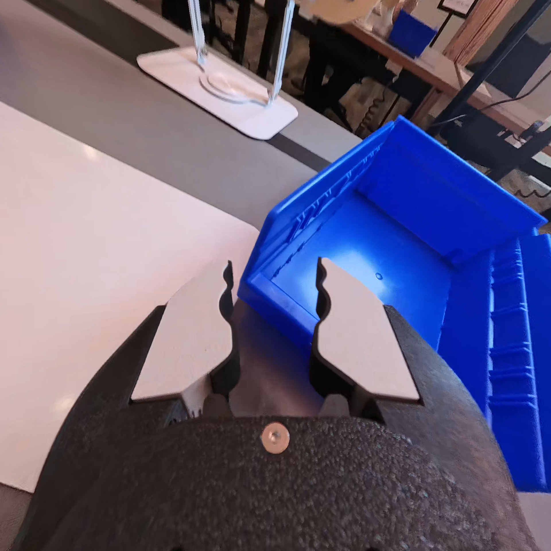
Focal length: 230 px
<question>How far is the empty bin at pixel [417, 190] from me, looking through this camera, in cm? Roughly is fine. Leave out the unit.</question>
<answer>32</answer>
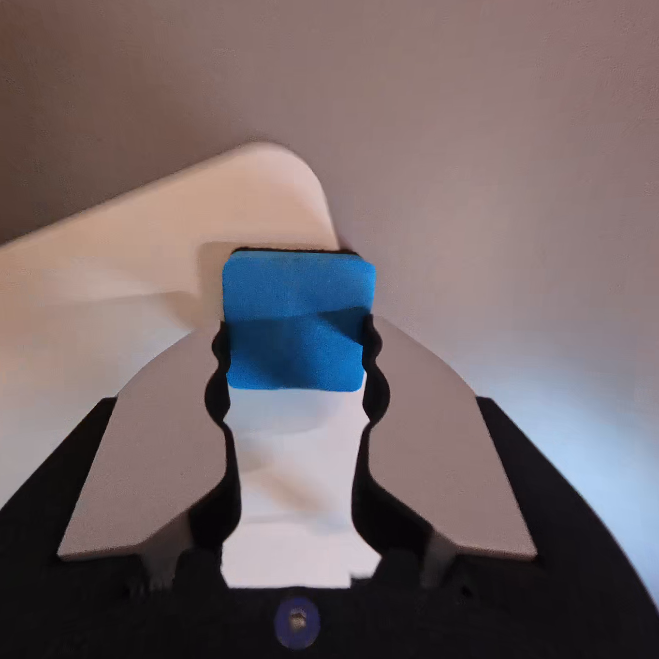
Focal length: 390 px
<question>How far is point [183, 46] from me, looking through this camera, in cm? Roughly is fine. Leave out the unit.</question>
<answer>12</answer>
